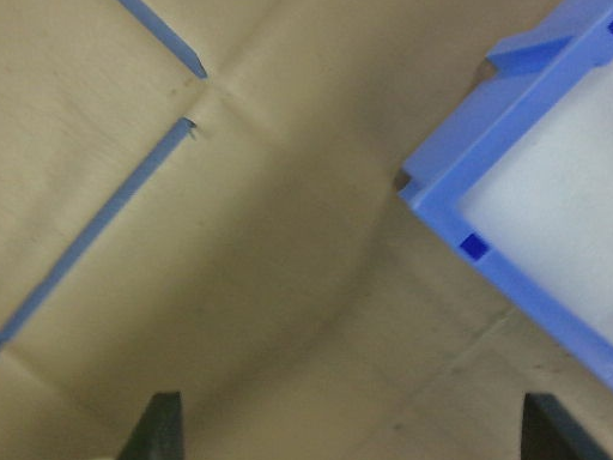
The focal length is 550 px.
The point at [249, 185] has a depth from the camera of 35.9cm.
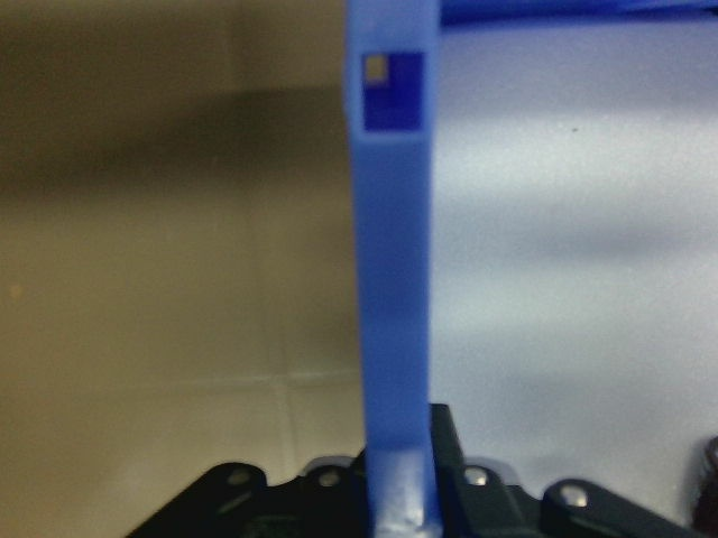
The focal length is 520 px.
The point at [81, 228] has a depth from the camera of 29.3cm.
